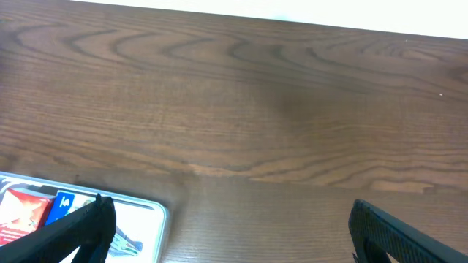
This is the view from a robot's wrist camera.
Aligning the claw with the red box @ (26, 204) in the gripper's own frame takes 12.1 inches to the left and 6.9 inches down.
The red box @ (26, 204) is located 15.9 inches from the end effector's fingertips.
